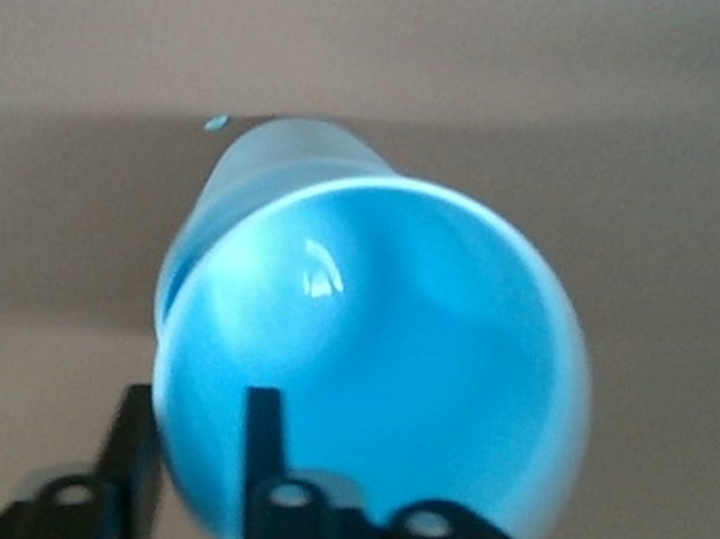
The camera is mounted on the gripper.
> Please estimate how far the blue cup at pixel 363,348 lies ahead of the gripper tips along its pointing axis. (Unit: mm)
About 71 mm along the axis.
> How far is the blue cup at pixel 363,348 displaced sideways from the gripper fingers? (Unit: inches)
Best guess: 1.6 in right.
